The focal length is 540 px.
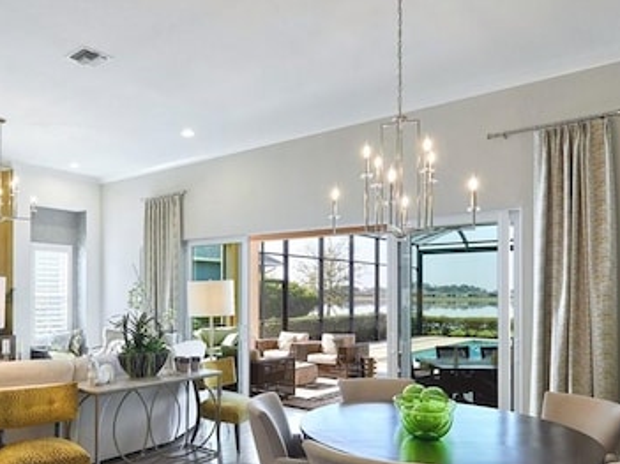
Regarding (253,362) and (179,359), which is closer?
(179,359)

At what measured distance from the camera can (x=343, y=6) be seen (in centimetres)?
382

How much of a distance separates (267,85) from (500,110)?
2109 mm

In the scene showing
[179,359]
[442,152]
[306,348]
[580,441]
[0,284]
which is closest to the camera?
[580,441]

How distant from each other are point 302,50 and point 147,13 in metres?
1.27

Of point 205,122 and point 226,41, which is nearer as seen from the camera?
point 226,41

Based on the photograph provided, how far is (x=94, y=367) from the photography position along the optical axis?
382 cm

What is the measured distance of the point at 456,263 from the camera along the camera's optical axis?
222 inches

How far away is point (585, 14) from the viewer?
4.24 metres

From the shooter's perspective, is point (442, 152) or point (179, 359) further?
point (442, 152)

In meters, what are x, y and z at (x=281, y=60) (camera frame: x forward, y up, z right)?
(4.63, 1.39, -0.26)

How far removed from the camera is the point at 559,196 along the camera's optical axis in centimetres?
496

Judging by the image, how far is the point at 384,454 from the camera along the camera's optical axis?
2.36 meters

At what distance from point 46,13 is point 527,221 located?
165 inches

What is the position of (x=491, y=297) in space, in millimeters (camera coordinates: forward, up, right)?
(5364, -632, 1654)

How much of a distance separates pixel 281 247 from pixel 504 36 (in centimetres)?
530

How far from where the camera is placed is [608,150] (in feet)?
15.8

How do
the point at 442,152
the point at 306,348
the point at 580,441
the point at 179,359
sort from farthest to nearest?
the point at 306,348 → the point at 442,152 → the point at 179,359 → the point at 580,441

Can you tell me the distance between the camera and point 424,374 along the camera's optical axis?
5.71 m

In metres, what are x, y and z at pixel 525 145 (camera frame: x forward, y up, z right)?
(5.24, 0.73, 1.84)

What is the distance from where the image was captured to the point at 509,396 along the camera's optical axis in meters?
5.12

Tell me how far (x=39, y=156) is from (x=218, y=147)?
8.31ft

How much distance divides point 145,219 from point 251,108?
121 inches
